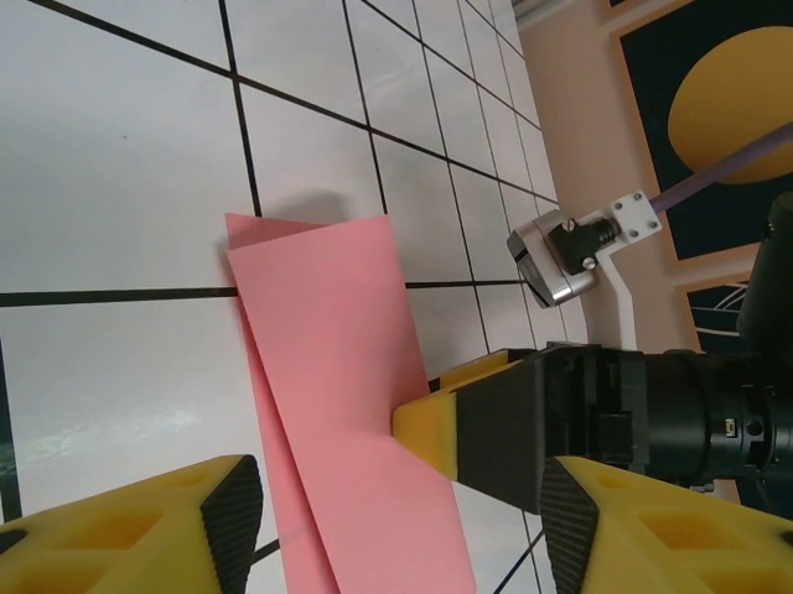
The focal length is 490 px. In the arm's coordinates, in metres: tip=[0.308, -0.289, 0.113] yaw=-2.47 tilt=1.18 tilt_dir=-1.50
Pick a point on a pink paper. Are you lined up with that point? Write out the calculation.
Pink paper: pixel (324, 296)
Going straight down, the gripper lands at: (129, 488)
Error right in the image ≈ 0.058 m
Error up in the image ≈ 0.081 m
Image right, in the arm's axes = (cos(yaw), sin(yaw)) = (cos(-2.47), sin(-2.47)) = (-0.783, -0.622)
Image up, in the arm's axes = (-sin(yaw), cos(yaw)) = (0.622, -0.783)
Move = error right · image right + error up · image up = 0.058 · (-0.783, -0.622) + 0.081 · (0.622, -0.783) = (0.005, -0.099) m
New position = tip + move = (0.308, -0.289) + (0.005, -0.099) = (0.313, -0.388) m
Length of the move = √(0.005² + (-0.099)²) = 0.099 m
Lined up (within 0.02 m)? 0.099 ≥ 0.02, so no
